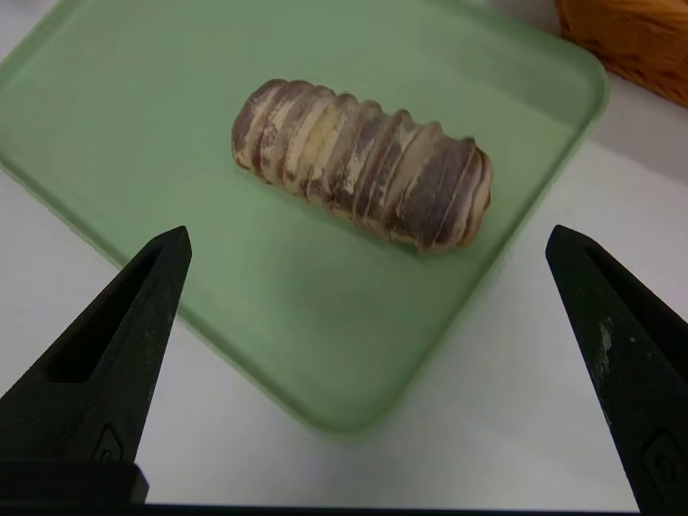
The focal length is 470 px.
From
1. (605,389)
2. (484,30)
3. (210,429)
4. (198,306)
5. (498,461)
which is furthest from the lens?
(484,30)

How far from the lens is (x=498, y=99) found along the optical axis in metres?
0.286

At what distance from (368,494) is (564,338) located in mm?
127

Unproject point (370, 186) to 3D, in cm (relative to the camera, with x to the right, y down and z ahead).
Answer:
(1.4, -3.6, 23.9)

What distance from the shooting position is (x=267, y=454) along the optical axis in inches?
9.59

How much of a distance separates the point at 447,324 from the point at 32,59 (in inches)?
14.62

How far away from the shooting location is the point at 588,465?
8.76 inches

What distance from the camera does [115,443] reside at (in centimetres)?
7.6

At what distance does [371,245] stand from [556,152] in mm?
119

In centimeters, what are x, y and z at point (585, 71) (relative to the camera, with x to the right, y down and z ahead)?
(14.2, -11.0, 27.8)

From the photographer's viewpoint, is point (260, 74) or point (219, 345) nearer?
point (219, 345)

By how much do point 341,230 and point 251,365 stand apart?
92mm

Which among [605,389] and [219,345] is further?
[219,345]

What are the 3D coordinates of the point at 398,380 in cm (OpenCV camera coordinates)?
(2.9, 6.4, 24.4)

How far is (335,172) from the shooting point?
24.3 cm

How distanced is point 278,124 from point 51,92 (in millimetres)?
209

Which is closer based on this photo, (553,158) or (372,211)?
(372,211)

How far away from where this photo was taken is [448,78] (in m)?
0.295

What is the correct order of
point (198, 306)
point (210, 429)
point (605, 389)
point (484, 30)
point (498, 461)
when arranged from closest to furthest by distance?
1. point (605, 389)
2. point (498, 461)
3. point (210, 429)
4. point (198, 306)
5. point (484, 30)

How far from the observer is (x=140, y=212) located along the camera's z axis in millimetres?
298

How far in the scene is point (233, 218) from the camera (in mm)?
287

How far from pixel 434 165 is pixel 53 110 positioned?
287 millimetres

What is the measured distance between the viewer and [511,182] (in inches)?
10.58
